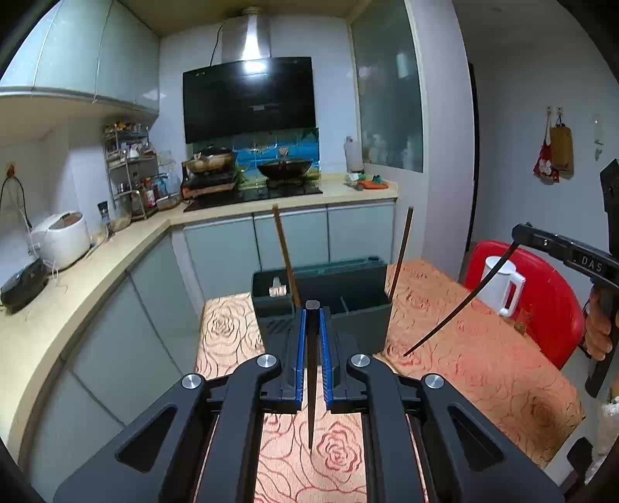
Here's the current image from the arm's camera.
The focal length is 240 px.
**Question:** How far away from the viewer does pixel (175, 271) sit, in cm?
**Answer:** Depth: 108.3 cm.

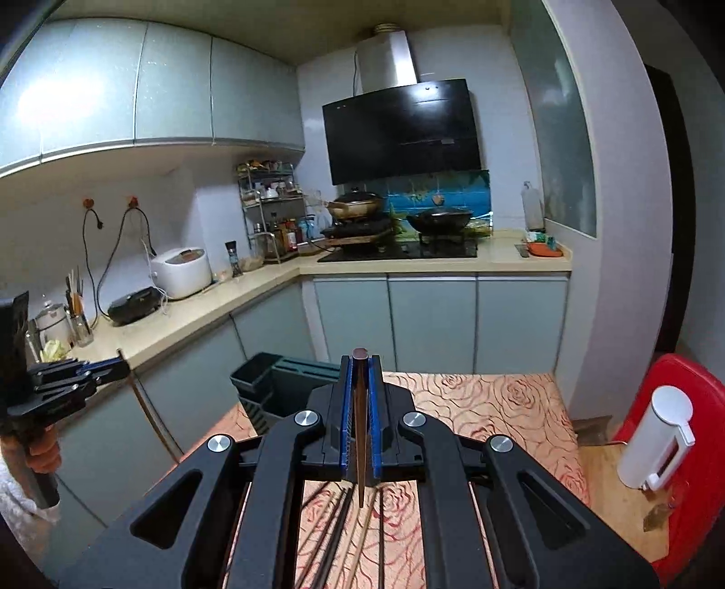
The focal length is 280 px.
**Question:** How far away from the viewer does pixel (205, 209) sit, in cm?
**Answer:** Depth: 119.6 cm.

